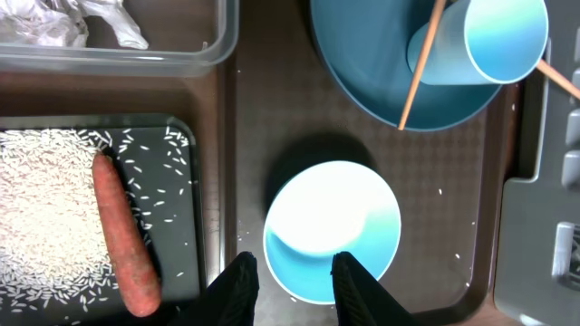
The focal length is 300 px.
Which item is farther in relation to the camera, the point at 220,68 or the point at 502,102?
the point at 502,102

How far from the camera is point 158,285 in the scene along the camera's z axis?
0.780 ft

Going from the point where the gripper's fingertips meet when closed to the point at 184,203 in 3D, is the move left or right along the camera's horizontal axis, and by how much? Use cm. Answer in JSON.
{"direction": "left", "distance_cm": 9.1}

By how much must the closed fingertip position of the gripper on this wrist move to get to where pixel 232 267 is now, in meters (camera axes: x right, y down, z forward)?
(-0.015, -0.005, -0.015)

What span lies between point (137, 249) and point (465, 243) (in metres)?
0.334

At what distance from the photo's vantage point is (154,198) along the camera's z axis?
24.4 cm

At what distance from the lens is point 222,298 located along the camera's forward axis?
0.064 m

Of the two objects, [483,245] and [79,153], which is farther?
[483,245]

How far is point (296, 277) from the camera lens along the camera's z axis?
253 mm

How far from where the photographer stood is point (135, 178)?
238 millimetres

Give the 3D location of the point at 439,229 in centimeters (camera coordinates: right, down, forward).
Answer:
(16.2, 7.2, 32.1)

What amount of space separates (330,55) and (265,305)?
0.791 feet

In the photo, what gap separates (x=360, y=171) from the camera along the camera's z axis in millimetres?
248

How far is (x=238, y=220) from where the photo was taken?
0.263 meters

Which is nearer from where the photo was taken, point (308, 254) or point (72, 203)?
point (72, 203)

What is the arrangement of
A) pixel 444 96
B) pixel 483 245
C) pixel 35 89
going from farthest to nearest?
pixel 483 245
pixel 444 96
pixel 35 89

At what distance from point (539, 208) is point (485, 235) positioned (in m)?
0.059

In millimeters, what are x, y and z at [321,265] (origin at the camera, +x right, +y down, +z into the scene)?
(27, 96, 276)

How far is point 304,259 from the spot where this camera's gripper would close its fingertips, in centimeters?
18.9

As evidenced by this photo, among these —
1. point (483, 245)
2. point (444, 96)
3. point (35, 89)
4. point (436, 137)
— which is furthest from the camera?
point (483, 245)

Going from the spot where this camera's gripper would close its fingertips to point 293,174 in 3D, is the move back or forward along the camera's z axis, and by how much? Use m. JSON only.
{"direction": "forward", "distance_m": 0.176}

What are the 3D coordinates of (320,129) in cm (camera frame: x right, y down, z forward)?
(2.6, -3.1, 27.4)

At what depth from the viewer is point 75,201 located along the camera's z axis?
0.226m

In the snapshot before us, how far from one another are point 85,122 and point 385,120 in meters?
0.237

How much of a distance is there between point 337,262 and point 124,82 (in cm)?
22.3

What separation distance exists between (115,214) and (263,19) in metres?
0.197

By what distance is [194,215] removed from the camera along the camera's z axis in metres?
0.253
